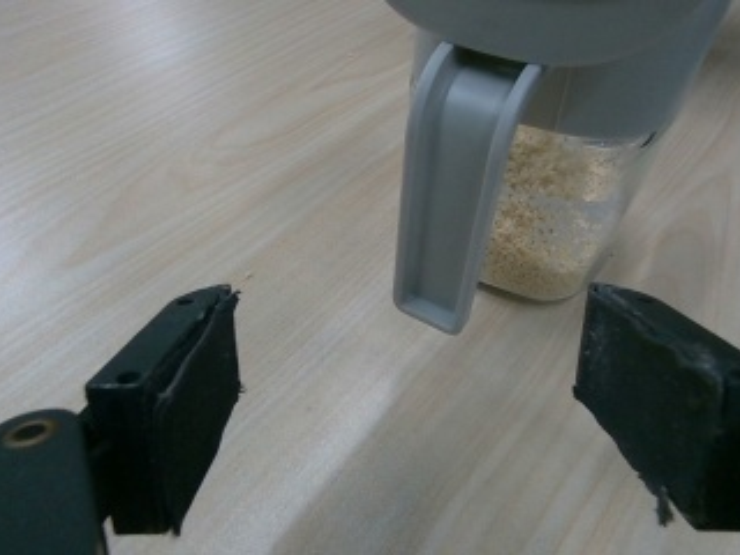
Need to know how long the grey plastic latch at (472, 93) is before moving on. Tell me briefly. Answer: About 7.0cm, I think.
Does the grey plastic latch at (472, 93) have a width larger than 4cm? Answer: No.
